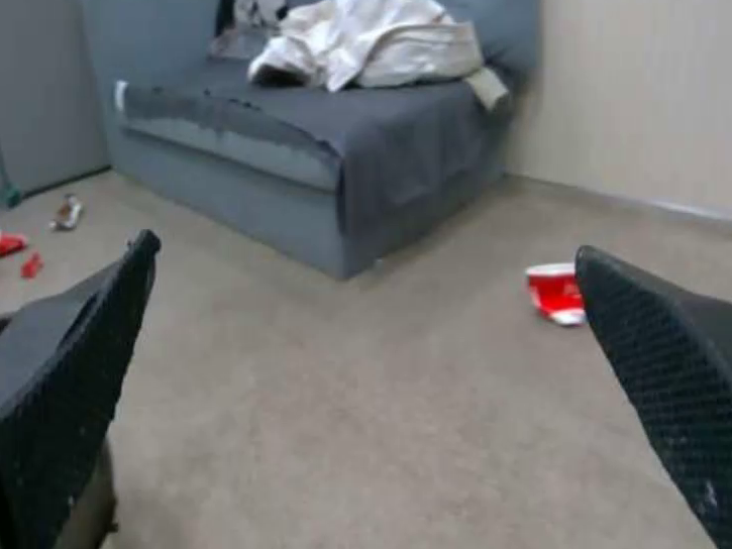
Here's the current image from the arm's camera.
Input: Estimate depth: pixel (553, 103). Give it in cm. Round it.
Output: about 148 centimeters
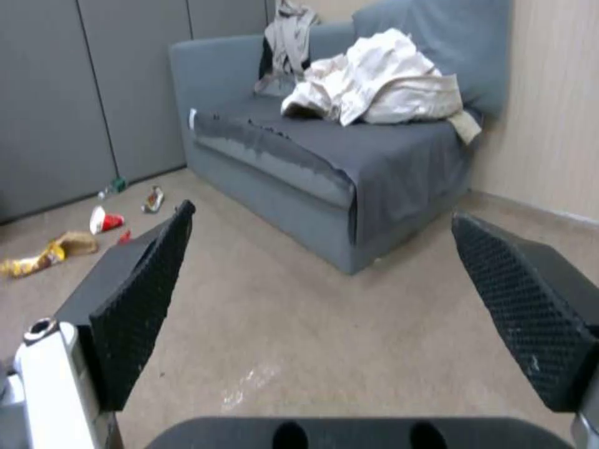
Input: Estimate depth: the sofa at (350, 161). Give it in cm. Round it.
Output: about 79 centimeters
